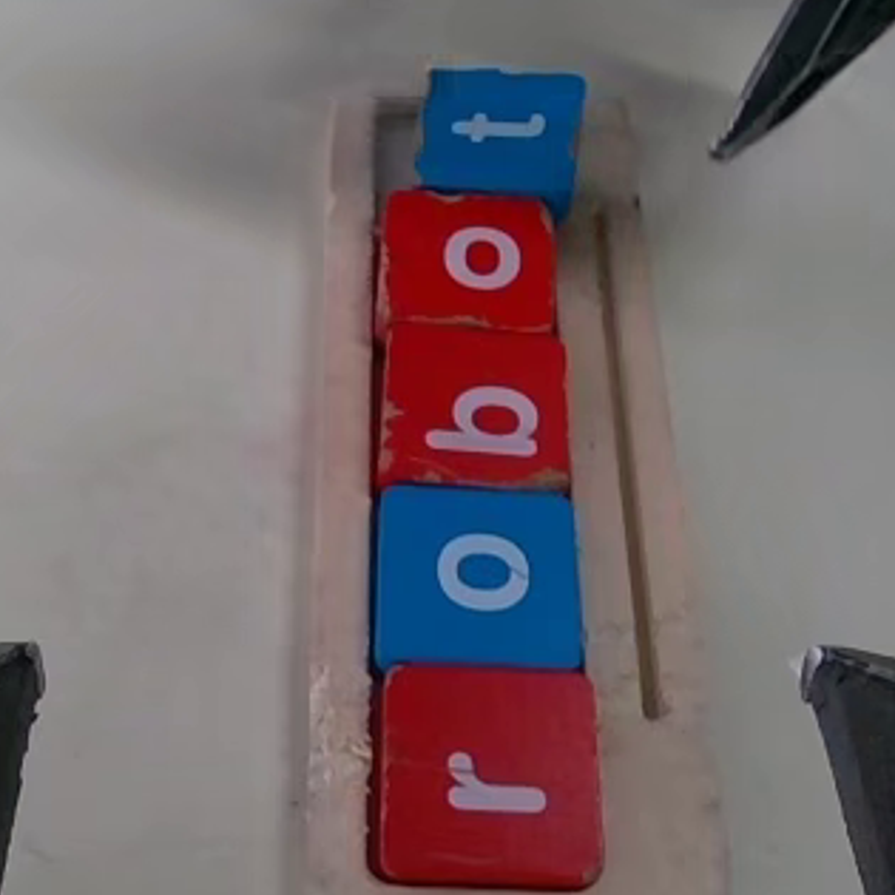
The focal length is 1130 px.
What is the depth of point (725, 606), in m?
0.177
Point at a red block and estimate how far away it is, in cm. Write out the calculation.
Location: (484, 762)
Edges: (379, 774), (597, 784)
Size in the image = sqrt((597 - 379)**2 + (784 - 774)**2) = 218 px
Physical size ~ 3.0 cm
Depth = focal length * physical size / size in the image = 1130 * 3.0 / 218 = 15.6 cm
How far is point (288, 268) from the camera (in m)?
0.206
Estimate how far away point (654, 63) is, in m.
0.232
